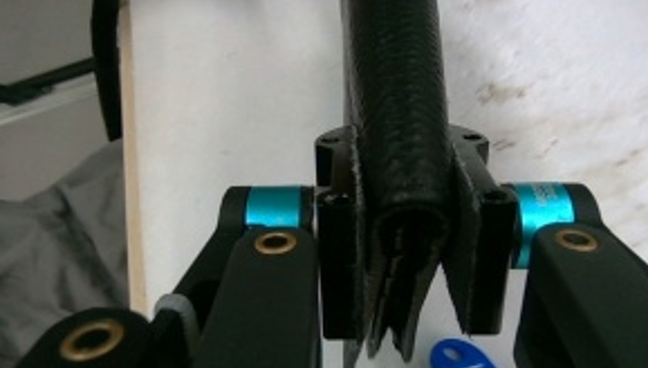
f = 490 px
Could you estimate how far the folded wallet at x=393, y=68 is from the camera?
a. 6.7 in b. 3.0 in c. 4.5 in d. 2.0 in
c.
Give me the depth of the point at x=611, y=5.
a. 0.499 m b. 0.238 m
b.
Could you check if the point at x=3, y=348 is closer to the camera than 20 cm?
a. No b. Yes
a.
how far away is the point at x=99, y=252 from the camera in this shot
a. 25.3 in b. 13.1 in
b.
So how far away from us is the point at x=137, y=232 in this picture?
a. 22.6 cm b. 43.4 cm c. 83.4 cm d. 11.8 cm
a.
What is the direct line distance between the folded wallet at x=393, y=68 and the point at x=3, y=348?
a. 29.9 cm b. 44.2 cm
a.
